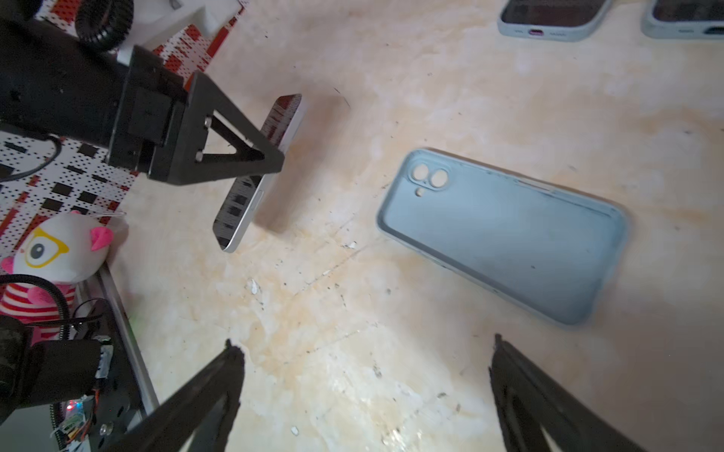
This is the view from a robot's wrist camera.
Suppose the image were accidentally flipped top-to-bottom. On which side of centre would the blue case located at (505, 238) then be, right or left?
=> right
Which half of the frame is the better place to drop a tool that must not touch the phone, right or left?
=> right
